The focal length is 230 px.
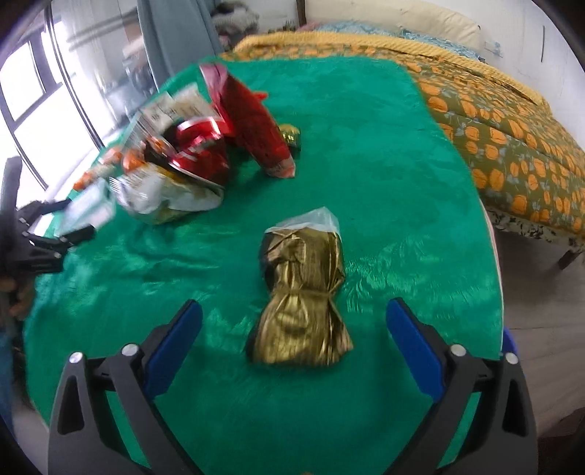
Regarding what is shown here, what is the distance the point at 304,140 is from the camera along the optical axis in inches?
9.07

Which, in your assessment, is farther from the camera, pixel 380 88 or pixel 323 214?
pixel 380 88

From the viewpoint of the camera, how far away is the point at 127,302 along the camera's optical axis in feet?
0.45

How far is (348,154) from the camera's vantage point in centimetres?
20.9

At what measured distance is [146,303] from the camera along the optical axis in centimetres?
13.6

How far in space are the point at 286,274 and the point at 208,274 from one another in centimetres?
6.3

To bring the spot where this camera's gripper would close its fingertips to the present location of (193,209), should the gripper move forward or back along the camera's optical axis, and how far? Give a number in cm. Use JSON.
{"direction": "forward", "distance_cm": 4.3}

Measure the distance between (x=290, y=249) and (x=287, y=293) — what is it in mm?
23

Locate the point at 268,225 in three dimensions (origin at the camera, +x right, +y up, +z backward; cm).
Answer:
(-1.7, 1.2, -16.6)

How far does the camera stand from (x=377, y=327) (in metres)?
0.12

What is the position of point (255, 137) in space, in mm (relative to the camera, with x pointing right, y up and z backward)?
(-28, 78, -155)

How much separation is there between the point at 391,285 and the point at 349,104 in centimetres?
27.9

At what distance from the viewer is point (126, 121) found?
1.80 m

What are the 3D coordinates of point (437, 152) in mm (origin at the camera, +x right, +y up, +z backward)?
(165, 100, -201)

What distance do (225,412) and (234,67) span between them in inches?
29.01

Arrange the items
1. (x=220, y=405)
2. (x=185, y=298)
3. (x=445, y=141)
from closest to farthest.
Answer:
1. (x=220, y=405)
2. (x=185, y=298)
3. (x=445, y=141)

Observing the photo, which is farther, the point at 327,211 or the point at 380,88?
the point at 380,88

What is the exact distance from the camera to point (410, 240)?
0.14 metres

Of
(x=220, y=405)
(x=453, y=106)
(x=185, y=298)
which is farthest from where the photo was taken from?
(x=453, y=106)

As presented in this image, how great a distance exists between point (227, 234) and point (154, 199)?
0.06 metres

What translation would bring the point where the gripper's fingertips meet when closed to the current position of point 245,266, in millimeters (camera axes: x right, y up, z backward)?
(-32, 20, -18)

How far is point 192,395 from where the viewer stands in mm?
100

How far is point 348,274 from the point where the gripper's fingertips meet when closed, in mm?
38

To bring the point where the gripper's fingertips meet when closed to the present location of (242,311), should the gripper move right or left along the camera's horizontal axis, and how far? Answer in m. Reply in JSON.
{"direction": "left", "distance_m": 0.031}

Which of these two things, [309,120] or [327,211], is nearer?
[327,211]

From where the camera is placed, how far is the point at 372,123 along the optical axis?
24.5 centimetres

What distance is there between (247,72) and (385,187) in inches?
19.36
